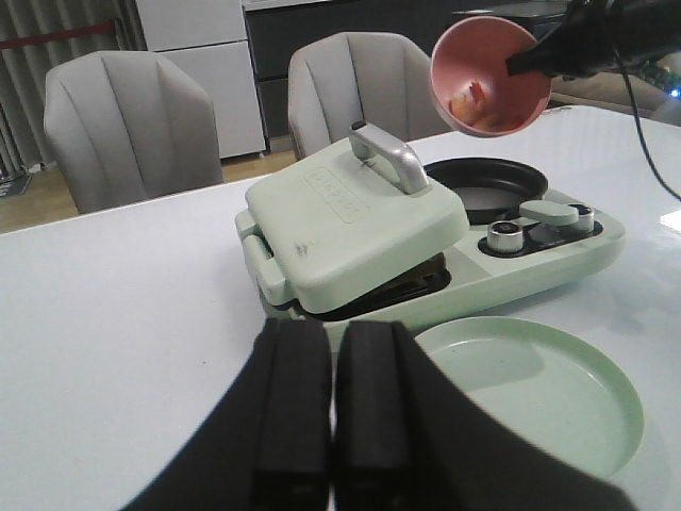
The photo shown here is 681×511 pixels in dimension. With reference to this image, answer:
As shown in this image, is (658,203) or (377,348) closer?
(377,348)

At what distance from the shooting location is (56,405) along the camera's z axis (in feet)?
1.521

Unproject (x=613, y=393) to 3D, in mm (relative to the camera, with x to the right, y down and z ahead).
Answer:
(206, 122, 398)

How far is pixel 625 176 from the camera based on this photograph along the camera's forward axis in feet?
2.577

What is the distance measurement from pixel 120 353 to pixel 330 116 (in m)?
1.022

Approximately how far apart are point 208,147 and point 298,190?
1208 millimetres

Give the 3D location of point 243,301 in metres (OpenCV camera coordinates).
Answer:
(-0.110, 0.079, 0.586)

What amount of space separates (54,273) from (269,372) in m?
0.701

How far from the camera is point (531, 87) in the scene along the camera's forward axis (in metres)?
0.556

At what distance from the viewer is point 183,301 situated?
0.598m

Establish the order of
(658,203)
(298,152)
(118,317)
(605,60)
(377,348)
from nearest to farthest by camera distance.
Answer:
(377,348) → (605,60) → (118,317) → (658,203) → (298,152)

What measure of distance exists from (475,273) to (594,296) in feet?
0.468

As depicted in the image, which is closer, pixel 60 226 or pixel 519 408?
pixel 519 408

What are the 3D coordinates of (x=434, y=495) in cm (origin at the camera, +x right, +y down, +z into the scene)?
(1.2, 3.4, 6.8)

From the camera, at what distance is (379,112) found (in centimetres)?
147.4

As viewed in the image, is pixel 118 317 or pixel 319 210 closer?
pixel 319 210

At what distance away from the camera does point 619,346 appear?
0.461m

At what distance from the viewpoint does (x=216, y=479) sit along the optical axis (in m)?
0.065

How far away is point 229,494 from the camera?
6.3cm

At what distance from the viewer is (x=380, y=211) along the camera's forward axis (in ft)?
1.529

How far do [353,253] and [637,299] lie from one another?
29.9cm

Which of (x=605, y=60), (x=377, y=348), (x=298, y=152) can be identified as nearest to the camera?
(x=377, y=348)

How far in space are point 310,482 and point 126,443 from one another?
1.329ft
